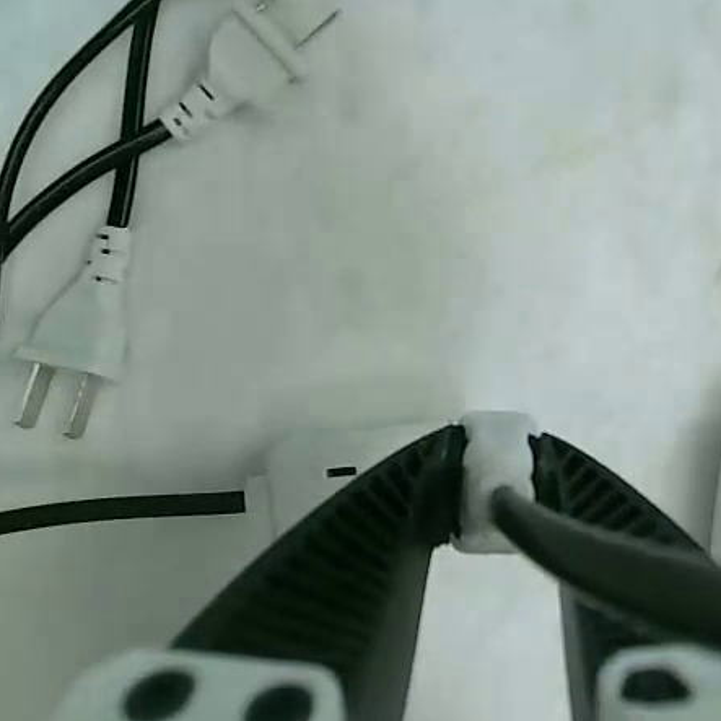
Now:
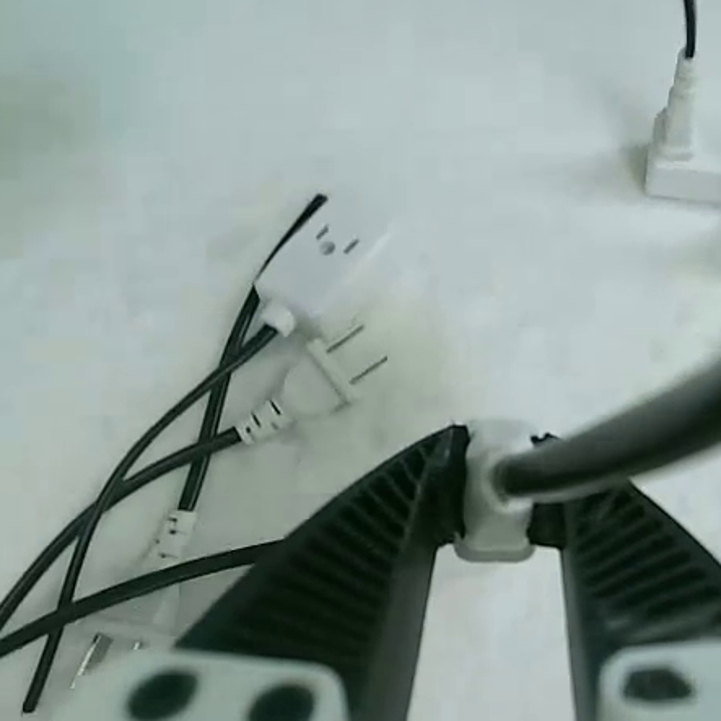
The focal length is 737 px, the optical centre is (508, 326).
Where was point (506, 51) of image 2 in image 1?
out of view
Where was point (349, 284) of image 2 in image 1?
out of view
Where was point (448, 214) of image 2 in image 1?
out of view
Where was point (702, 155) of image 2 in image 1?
out of view
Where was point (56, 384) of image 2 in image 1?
out of view
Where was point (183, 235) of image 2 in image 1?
out of view
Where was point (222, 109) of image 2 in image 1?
out of view
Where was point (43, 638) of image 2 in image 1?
out of view
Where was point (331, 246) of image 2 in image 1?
out of view
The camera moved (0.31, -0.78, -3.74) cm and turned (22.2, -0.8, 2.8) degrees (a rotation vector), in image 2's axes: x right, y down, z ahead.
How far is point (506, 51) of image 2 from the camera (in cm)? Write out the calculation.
Same point in image 1: out of view, so can't triangulate
Depth by eye ≈ 31.8 cm
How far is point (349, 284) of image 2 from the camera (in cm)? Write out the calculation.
Same point in image 1: out of view, so can't triangulate
Depth by eye ≈ 24.4 cm
